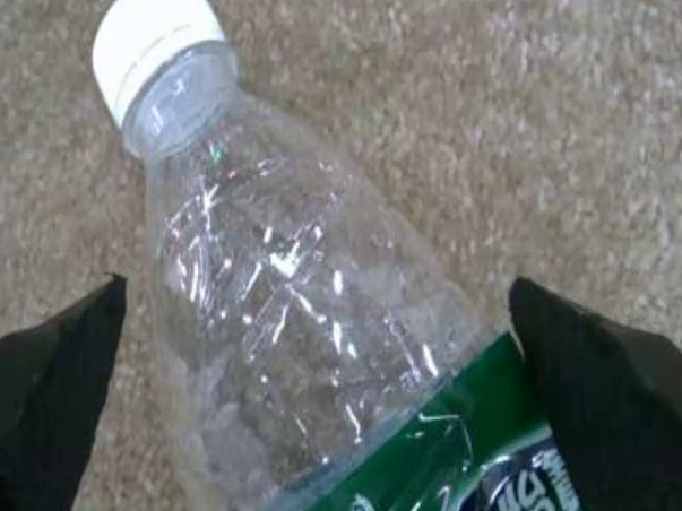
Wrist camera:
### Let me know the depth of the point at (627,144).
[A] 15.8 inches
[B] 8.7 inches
[B] 8.7 inches

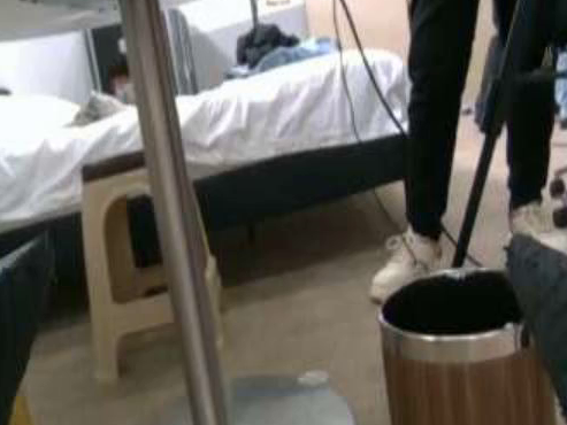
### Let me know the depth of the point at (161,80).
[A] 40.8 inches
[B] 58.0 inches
[A] 40.8 inches

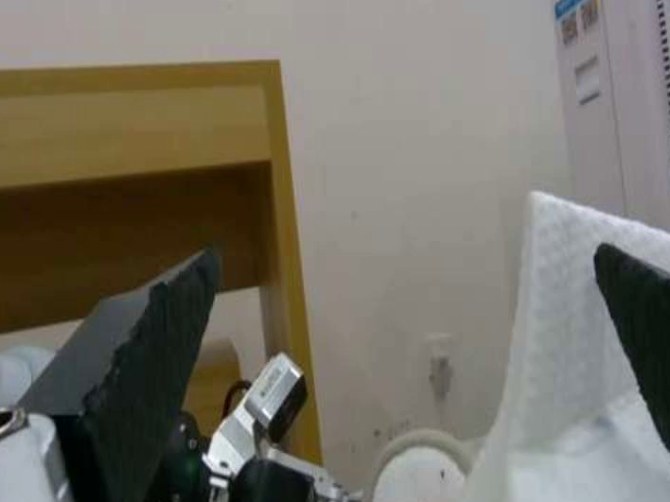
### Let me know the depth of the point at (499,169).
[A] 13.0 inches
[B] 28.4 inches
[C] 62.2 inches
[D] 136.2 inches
[C] 62.2 inches

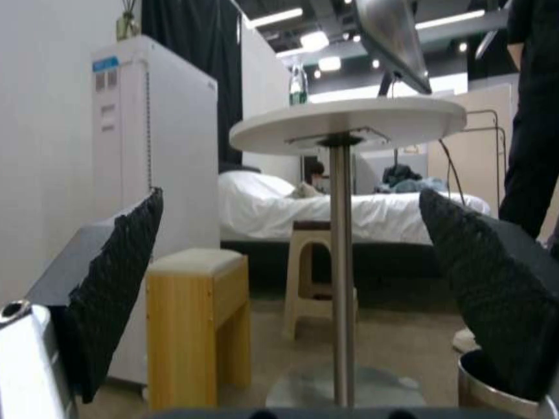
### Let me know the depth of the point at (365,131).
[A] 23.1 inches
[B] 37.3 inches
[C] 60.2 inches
[B] 37.3 inches

